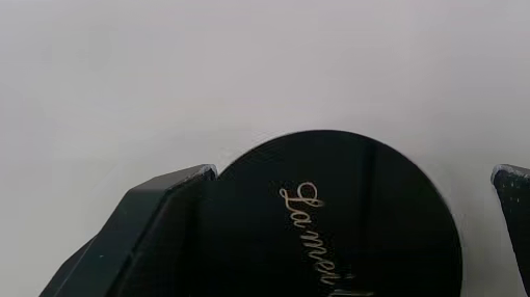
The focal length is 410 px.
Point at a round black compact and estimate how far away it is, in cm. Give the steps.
Location: (325, 250)
Edges: (193, 263), (460, 263)
Apparent size = 460 - 193 = 267 px
Physical size ~ 4.9 cm
Depth = focal length * physical size / apparent size = 410 * 4.9 / 267 = 7.5 cm
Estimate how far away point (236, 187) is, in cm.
7.7
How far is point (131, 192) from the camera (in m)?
0.075
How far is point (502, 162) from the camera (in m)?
0.112
